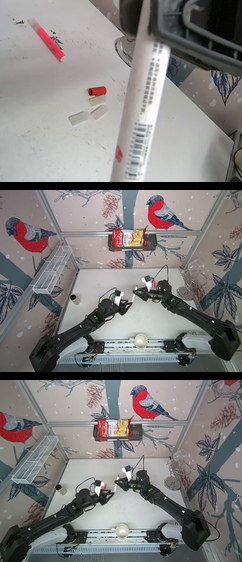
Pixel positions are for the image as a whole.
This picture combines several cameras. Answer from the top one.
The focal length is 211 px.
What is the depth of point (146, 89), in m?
0.089
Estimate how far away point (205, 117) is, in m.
0.623
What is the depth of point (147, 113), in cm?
9.0
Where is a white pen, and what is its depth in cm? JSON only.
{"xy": [142, 106], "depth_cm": 9.0}
